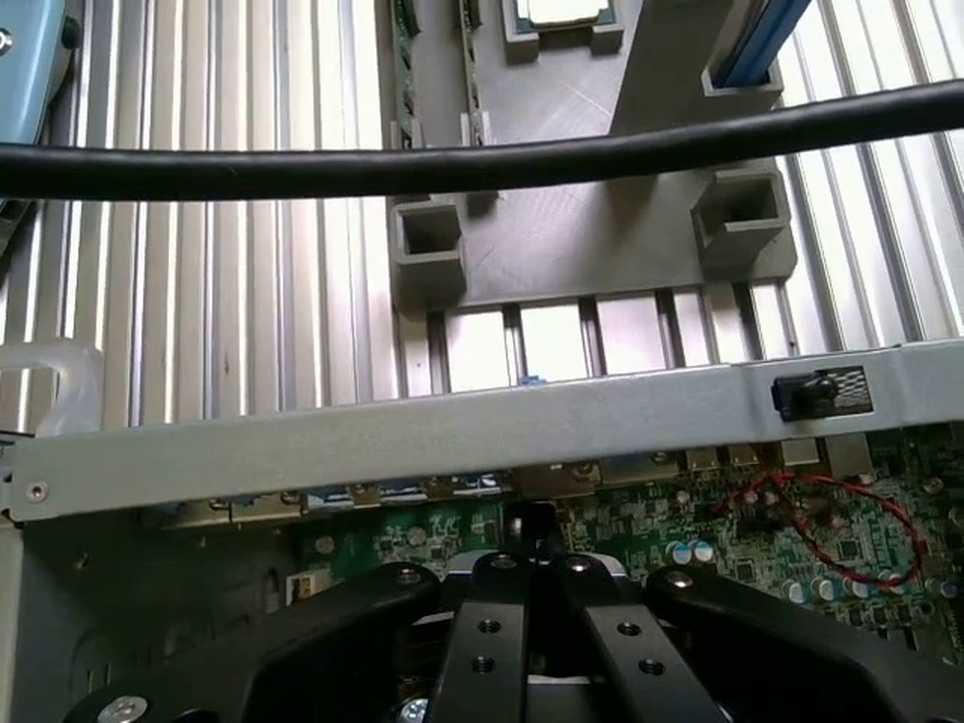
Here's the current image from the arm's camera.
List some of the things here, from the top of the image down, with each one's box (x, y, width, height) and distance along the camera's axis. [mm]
blue plastic object: [715, 0, 95, 87], 260 mm
green circuit board: [393, 0, 24, 149], 330 mm
clear plastic tube: [0, 339, 104, 98], 159 mm
black plastic latch: [771, 372, 69, 50], 116 mm
green circuit board: [298, 425, 666, 239], 261 mm
red wire: [711, 471, 211, 118], 256 mm

